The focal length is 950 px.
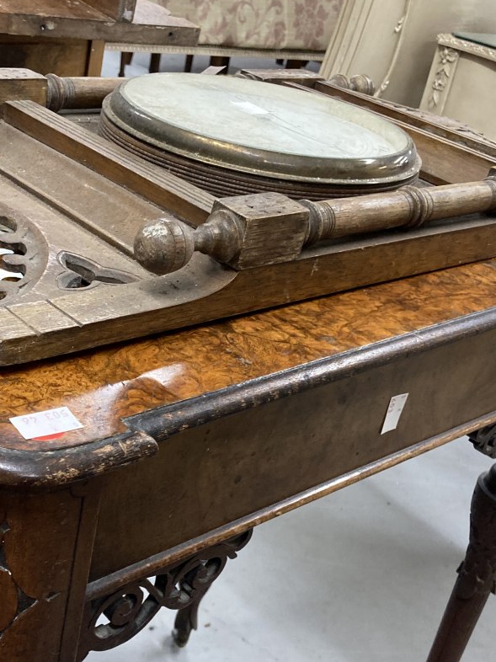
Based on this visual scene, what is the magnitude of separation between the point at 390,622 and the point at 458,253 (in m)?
1.08

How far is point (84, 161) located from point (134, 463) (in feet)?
1.29

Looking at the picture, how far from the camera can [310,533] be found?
6.79 feet

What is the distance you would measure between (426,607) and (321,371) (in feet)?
4.36

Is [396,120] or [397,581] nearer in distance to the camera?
[396,120]

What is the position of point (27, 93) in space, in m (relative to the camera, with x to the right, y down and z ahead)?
(-0.24, -0.26, 1.02)

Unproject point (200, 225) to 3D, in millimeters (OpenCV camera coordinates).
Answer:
(-39, -87, 788)

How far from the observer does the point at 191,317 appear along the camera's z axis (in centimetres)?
75

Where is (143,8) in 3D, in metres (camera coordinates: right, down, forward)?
(-0.20, -0.61, 1.79)

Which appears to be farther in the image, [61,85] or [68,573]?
[61,85]

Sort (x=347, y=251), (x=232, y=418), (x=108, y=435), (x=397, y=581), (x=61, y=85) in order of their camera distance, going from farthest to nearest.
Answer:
(x=397, y=581) > (x=61, y=85) > (x=347, y=251) > (x=232, y=418) > (x=108, y=435)

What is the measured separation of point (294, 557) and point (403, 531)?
303 mm

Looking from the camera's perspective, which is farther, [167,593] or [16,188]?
[16,188]

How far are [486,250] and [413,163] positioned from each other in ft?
0.39

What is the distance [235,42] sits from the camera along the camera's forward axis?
309cm

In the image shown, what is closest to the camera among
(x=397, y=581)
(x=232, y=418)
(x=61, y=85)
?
(x=232, y=418)

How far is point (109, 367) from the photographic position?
0.68 meters

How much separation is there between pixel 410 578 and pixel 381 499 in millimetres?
277

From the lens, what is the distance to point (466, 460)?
2494mm

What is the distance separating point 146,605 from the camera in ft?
2.47

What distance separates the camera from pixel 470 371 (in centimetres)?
96

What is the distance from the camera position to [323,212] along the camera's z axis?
0.80m

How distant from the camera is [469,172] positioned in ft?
3.65
